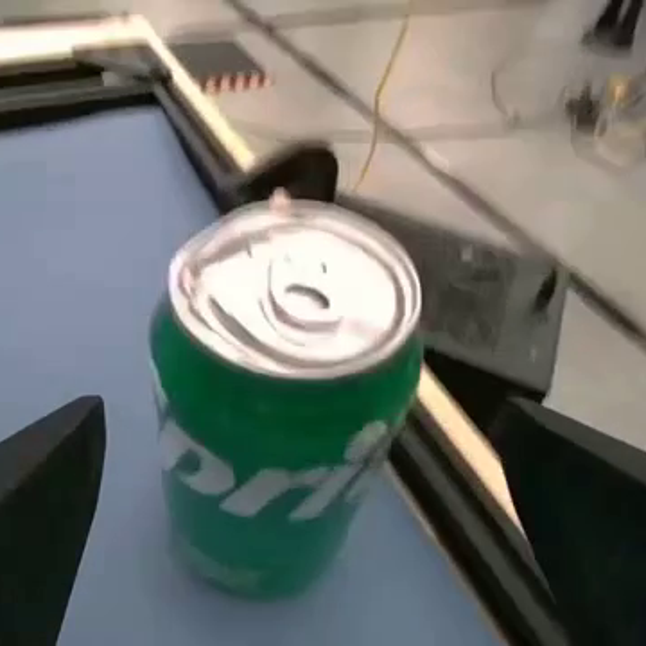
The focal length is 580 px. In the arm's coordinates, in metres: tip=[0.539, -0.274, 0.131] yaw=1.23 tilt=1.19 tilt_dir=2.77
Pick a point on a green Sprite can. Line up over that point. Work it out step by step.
Green Sprite can: pixel (286, 341)
Going straight down, the gripper lands at: (264, 644)
Offset right in the image ~ -0.004 m
Offset up in the image ~ 0.015 m
Image right, in the arm's axes = (cos(yaw), sin(yaw)) = (cos(1.23), sin(1.23)) = (0.334, 0.942)
Image up, in the arm's axes = (-sin(yaw), cos(yaw)) = (-0.942, 0.334)
Move = offset right * image right + offset up * image up = -0.004 * (0.334, 0.942) + 0.015 * (-0.942, 0.334) = (-0.015, 0.001) m
Target = tip + move = (0.539, -0.274) + (-0.015, 0.001) = (0.524, -0.273) m
Length of the move = sqrt((-0.015)**2 + 0.001**2) = 0.015 m
Lined up already (within 0.02 m)? 0.015 < 0.02, so yes
